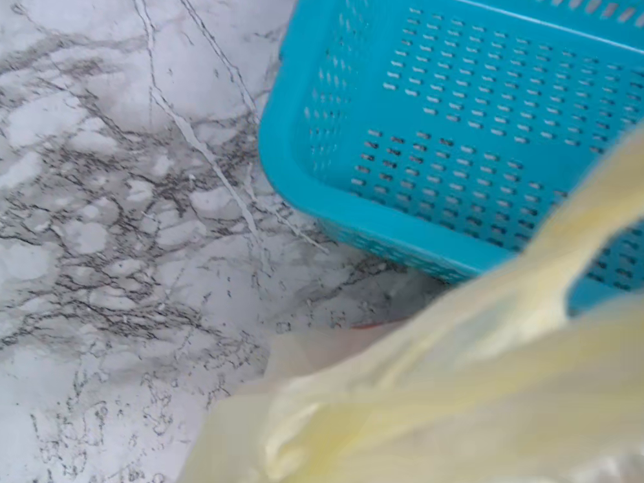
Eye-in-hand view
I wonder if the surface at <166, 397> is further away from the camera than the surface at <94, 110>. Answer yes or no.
no
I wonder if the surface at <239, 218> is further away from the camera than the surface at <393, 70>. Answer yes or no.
no
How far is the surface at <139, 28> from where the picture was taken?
approx. 311 millimeters
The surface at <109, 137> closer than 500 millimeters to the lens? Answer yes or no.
yes
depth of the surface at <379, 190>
approx. 301 millimeters
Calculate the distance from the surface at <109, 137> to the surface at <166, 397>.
approx. 169 millimeters
